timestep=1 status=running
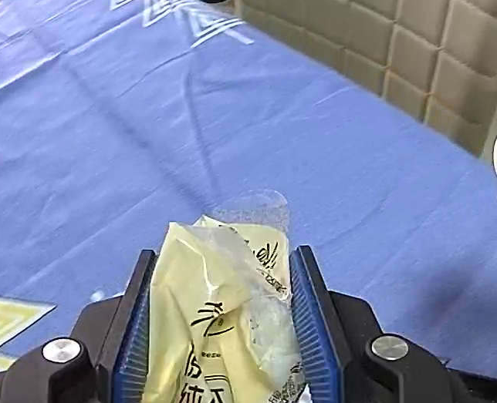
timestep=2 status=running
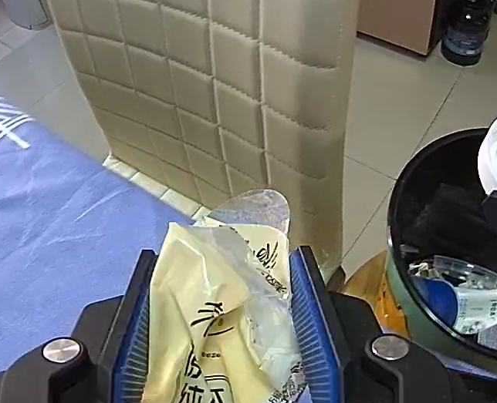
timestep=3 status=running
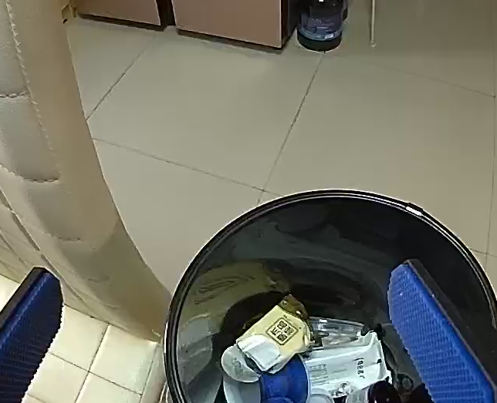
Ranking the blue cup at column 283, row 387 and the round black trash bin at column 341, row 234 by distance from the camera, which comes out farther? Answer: blue cup
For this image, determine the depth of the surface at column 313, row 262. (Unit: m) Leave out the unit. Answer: 0.416
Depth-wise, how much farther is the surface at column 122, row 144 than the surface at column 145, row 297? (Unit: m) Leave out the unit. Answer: 0.863
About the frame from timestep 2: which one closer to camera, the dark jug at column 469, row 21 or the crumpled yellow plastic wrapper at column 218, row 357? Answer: crumpled yellow plastic wrapper
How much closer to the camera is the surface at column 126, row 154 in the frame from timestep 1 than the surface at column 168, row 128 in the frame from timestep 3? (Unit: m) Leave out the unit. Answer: 1.010
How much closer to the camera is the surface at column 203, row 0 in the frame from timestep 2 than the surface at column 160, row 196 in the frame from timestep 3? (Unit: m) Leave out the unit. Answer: 0.811
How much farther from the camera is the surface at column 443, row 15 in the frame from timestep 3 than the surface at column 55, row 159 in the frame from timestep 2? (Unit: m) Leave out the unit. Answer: 1.282
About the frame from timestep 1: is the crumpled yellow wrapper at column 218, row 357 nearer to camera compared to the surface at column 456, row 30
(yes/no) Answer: Yes
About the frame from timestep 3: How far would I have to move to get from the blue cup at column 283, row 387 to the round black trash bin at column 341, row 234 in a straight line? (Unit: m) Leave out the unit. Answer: 0.169
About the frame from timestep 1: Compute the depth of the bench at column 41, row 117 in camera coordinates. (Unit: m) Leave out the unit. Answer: 0.348
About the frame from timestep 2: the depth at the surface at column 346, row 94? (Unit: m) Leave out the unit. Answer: 0.385
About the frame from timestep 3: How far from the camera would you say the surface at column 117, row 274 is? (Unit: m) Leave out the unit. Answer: 0.373
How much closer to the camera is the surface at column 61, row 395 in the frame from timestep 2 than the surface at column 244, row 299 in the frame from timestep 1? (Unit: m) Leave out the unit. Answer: 0.038
